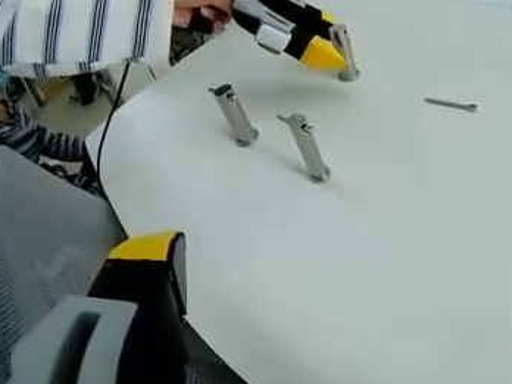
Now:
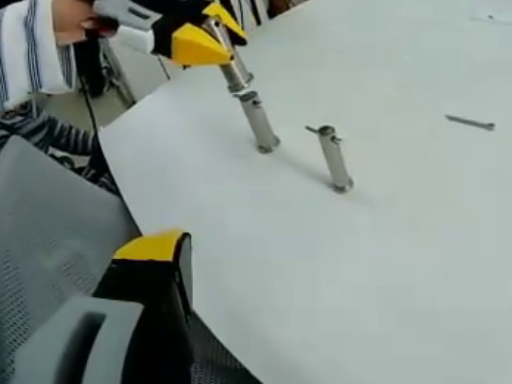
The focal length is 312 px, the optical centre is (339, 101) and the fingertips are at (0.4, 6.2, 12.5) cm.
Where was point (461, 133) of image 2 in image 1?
[442, 117]
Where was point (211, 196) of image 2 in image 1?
[193, 192]
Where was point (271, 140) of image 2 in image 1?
[249, 133]
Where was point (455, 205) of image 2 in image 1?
[436, 192]
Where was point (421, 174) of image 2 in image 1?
[400, 161]
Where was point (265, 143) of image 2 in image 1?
[243, 136]
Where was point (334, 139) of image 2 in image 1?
[305, 127]
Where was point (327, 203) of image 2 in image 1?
[305, 194]
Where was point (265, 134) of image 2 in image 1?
[243, 127]
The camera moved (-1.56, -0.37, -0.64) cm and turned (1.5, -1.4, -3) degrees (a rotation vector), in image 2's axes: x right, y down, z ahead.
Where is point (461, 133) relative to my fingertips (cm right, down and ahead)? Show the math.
Same point in image 1: (442, 117)
Lens distortion: too large to triangulate
Depth by eye ≈ 28.4 cm
Right of the camera ≈ 11.7 cm
Down from the camera ≈ 3.1 cm
From the fingertips = (right, down, depth) - fingertips = (11.7, 3.1, 28.4) - (0.4, 6.2, 12.5) = (11.3, -3.1, 15.9) cm
Between the fingers? no
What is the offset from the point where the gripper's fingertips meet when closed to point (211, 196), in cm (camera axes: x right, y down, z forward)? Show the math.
Same point in image 1: (193, 192)
Lens distortion: too large to triangulate
Depth by eye ≈ 27.7 cm
Right of the camera ≈ -12.6 cm
Down from the camera ≈ 9.3 cm
From the fingertips = (right, down, depth) - fingertips = (-12.6, 9.3, 27.7) - (0.4, 6.2, 12.5) = (-13.0, 3.1, 15.2) cm
Between the fingers? no
